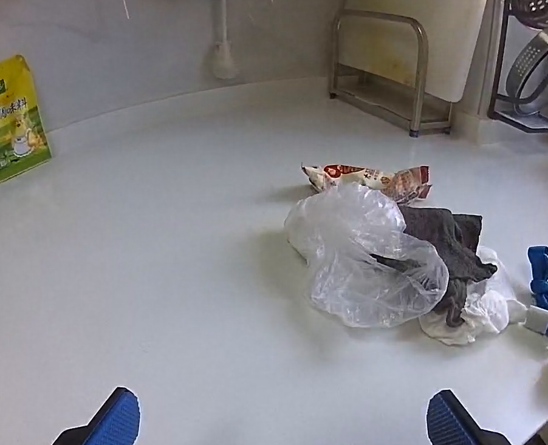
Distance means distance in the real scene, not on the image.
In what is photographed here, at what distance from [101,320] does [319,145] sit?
1.080ft

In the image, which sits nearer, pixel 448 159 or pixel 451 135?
pixel 448 159

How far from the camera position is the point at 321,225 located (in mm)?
237

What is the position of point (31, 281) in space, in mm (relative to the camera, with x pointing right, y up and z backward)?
(-202, -40, -260)

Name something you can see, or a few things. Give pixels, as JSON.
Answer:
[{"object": "clear plastic bag", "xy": [363, 260]}, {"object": "red snack wrapper", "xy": [369, 178]}]

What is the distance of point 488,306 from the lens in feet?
0.62

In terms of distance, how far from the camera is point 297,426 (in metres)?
0.16

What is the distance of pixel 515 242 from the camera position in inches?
11.30

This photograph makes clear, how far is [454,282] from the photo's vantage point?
208 millimetres

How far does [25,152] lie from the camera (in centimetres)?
45.7

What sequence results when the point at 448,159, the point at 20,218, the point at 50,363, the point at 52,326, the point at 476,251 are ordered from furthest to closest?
1. the point at 448,159
2. the point at 20,218
3. the point at 476,251
4. the point at 52,326
5. the point at 50,363

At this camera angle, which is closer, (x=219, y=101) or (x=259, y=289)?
(x=259, y=289)

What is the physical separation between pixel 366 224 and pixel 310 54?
1.591 ft

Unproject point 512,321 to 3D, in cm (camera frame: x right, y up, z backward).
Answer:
(16.1, -6.0, -20.7)

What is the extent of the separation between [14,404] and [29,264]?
147 mm

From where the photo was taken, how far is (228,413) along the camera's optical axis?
0.17m

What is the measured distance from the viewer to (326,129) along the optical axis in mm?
505

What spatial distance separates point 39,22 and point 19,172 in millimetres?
225
